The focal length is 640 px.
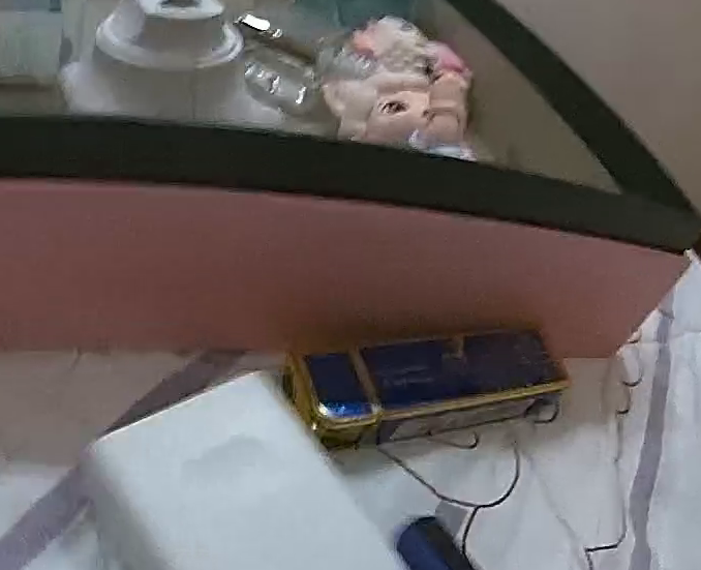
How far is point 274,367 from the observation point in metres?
0.149

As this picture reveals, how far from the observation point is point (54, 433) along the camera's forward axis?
115 millimetres

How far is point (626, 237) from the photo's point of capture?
163mm

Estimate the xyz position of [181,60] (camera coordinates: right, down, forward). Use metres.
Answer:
(-0.038, -0.055, 0.143)

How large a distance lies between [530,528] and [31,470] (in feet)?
0.380

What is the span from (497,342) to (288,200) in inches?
2.96

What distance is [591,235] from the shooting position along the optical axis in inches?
6.14

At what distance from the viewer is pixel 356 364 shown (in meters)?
0.143

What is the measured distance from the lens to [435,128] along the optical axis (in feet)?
0.594

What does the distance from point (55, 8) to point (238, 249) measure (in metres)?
0.115

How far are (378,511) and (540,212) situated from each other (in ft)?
0.249

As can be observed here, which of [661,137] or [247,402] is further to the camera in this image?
[661,137]

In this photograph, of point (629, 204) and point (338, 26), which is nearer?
point (629, 204)

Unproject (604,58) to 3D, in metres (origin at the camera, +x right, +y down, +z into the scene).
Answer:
(0.746, -0.619, 1.609)

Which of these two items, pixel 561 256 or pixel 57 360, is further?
pixel 561 256

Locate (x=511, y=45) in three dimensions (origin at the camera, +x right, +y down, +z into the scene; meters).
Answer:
(0.074, -0.100, 0.254)

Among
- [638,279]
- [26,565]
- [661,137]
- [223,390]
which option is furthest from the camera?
[661,137]

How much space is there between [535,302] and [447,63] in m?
0.141

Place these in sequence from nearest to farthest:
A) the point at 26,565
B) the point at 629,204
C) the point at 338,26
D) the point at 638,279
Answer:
the point at 26,565 < the point at 629,204 < the point at 638,279 < the point at 338,26

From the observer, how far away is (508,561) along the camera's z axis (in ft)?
0.447

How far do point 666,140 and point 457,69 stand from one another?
192.6cm

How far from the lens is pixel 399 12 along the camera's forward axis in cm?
28.1

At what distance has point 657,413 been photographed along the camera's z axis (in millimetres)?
196
